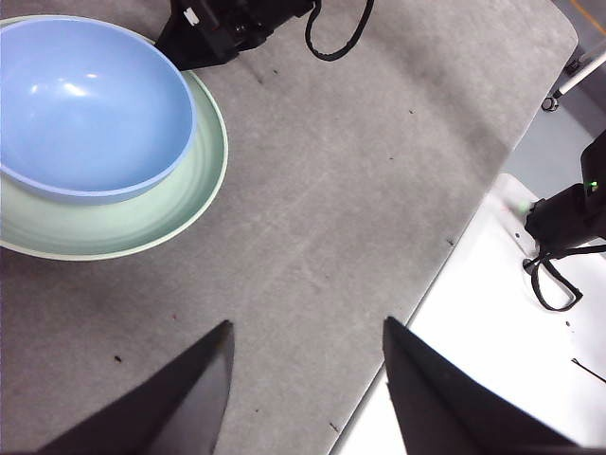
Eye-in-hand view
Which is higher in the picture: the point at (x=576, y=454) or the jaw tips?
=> The jaw tips.
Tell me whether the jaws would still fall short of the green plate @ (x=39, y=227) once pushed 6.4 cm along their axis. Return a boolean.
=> True
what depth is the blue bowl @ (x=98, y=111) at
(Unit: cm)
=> 31.7 cm.
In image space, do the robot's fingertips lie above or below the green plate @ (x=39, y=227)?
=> Below.
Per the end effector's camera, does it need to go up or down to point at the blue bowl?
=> Up.
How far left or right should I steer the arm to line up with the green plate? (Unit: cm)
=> Left: 17.0 cm.
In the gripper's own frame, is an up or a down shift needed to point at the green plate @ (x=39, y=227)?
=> Down.
